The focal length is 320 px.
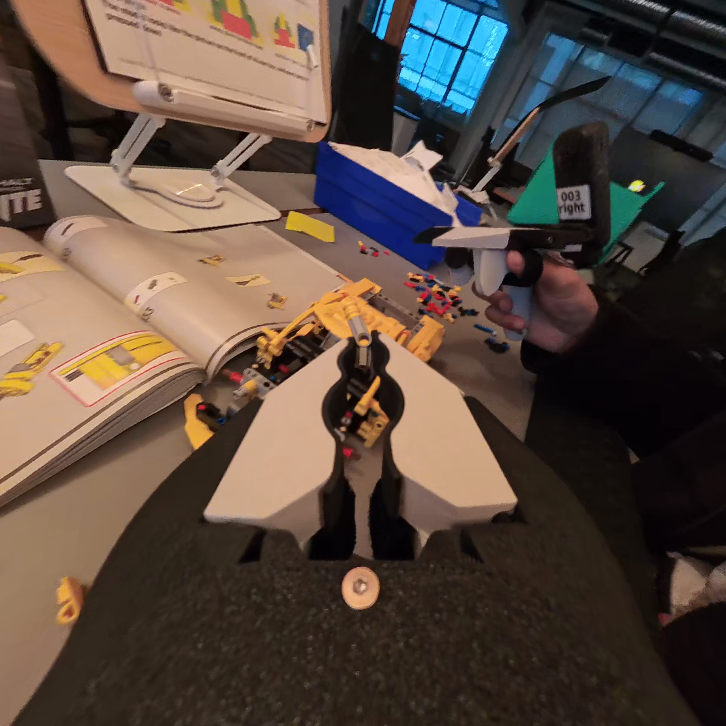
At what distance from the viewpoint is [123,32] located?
261 millimetres

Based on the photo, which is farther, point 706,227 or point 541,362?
point 706,227

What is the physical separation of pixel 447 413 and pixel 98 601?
8.0 centimetres

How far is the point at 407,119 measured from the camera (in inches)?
178.31

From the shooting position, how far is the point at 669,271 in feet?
3.887

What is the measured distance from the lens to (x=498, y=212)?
1.424 metres

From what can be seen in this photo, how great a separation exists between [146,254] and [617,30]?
7.567 meters

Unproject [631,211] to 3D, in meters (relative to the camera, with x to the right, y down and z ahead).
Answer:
(0.948, -0.531, 1.110)

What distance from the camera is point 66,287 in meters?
0.224

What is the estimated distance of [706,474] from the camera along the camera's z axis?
26.9 cm

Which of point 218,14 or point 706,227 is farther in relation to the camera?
point 706,227

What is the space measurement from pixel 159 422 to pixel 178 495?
17.1 cm

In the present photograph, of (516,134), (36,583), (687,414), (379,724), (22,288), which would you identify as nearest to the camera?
(379,724)

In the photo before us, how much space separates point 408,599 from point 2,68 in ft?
1.359

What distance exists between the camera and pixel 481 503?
0.214ft

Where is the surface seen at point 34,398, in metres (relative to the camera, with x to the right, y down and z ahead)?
(-0.178, 0.019, 0.176)

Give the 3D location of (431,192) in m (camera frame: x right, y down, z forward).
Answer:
(0.128, -0.314, 0.588)

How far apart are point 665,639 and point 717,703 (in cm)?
4.2

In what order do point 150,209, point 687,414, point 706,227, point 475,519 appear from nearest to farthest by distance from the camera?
1. point 475,519
2. point 687,414
3. point 150,209
4. point 706,227

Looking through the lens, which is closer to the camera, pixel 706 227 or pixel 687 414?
pixel 687 414

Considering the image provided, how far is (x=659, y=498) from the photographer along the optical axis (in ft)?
0.957

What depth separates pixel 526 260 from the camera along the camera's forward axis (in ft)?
0.950

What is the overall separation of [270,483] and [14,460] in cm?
17.6
